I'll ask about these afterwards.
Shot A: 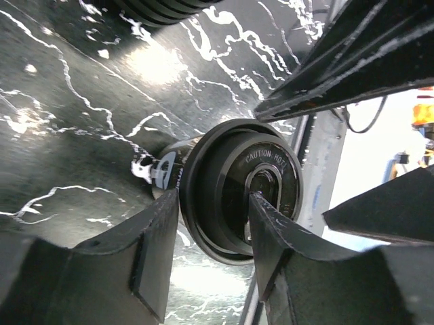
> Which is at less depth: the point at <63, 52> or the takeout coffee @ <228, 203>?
takeout coffee @ <228, 203>
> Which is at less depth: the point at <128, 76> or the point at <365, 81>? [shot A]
point at <365, 81>
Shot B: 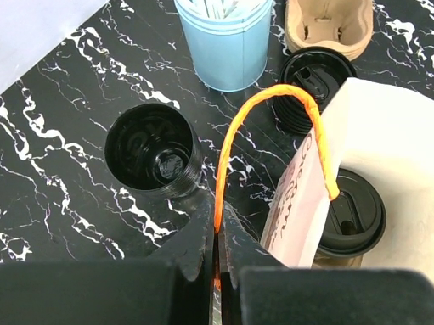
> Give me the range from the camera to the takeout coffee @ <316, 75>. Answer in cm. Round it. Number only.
39
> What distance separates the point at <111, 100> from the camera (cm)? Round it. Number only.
48
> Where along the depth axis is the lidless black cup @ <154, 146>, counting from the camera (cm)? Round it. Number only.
39
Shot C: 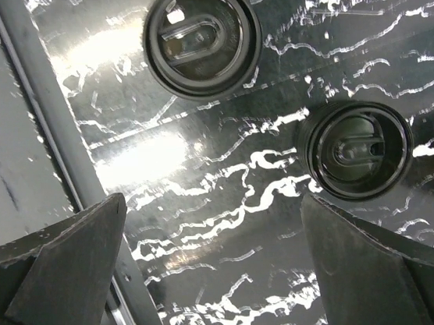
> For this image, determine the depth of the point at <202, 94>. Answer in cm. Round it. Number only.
23
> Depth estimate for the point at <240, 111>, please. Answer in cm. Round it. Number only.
34
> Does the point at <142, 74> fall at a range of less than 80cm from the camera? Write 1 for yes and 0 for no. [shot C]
1
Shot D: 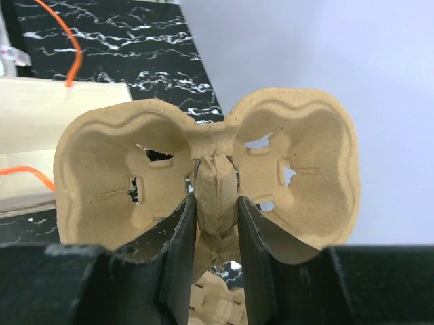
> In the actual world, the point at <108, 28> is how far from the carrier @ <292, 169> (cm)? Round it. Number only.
65
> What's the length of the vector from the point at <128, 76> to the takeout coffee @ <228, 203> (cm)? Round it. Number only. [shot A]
13
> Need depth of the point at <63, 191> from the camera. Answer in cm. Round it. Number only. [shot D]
16
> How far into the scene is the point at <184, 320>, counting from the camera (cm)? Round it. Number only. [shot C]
38
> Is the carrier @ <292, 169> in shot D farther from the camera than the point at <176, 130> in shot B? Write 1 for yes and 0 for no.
0
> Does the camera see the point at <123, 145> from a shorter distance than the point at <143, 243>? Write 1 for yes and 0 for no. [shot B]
1
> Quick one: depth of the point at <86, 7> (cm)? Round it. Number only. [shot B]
50
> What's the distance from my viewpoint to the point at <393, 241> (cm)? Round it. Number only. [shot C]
9
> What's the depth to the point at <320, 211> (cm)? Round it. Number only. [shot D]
17
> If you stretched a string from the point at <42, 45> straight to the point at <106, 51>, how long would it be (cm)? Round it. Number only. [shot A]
4
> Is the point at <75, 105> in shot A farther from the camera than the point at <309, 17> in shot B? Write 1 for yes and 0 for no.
0
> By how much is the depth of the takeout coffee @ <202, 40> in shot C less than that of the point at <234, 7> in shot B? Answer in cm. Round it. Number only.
11
